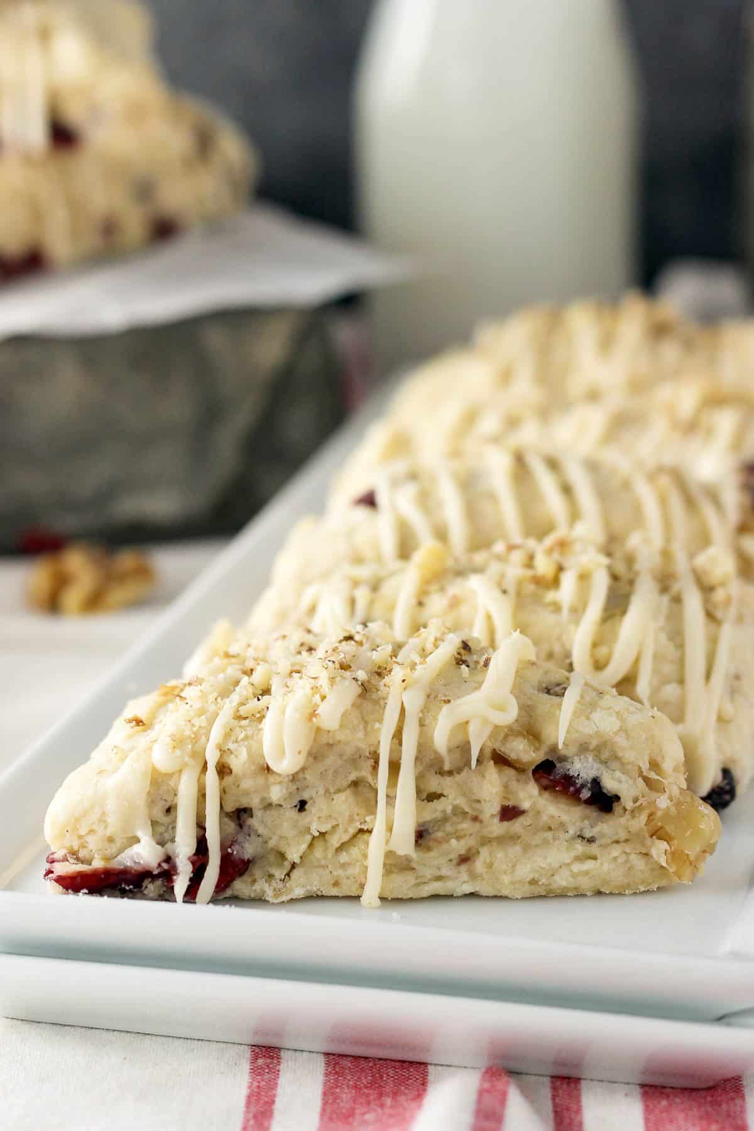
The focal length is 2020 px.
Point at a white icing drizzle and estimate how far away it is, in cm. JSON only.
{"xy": [382, 794], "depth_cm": 28.8}
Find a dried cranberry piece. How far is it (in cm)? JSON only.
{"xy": [100, 876], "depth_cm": 28.3}
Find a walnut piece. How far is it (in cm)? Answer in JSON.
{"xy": [90, 579], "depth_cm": 45.1}
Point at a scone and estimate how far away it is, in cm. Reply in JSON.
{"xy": [376, 780], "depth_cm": 29.0}
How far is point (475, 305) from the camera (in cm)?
63.1
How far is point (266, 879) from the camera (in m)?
0.288
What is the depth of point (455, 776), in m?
0.290
